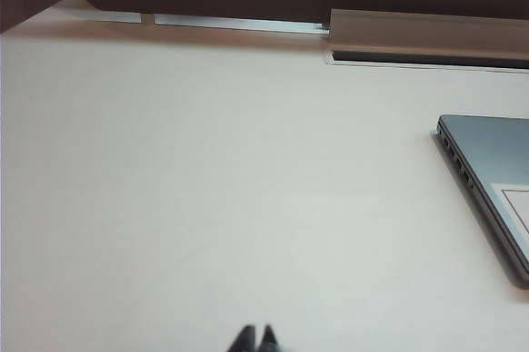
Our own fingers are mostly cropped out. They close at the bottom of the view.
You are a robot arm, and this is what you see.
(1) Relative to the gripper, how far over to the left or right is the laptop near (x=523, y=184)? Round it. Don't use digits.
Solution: Right by twenty centimetres.
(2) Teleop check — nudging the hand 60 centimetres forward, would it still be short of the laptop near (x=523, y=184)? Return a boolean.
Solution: False
